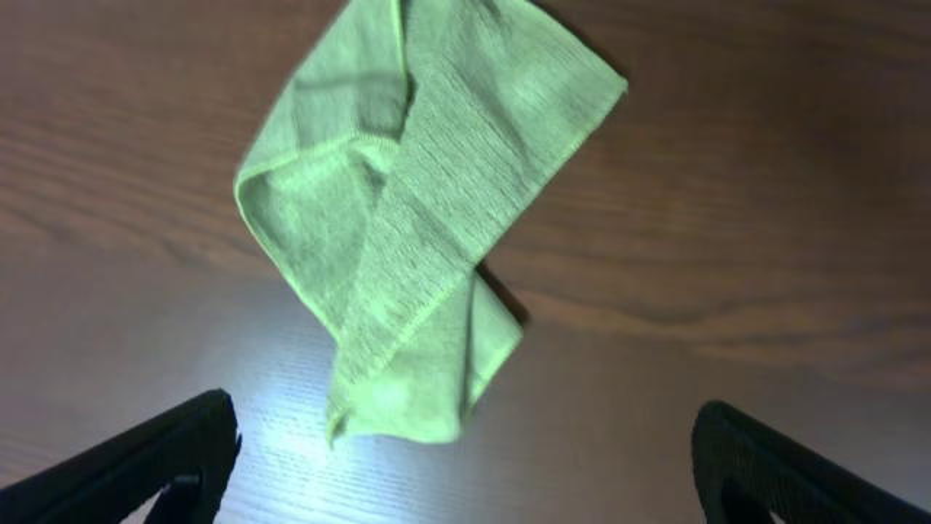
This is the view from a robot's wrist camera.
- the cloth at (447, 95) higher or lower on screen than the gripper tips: higher
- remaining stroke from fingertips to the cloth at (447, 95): 213 mm
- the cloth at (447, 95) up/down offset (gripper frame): 45 mm up
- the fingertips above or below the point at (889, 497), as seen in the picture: above
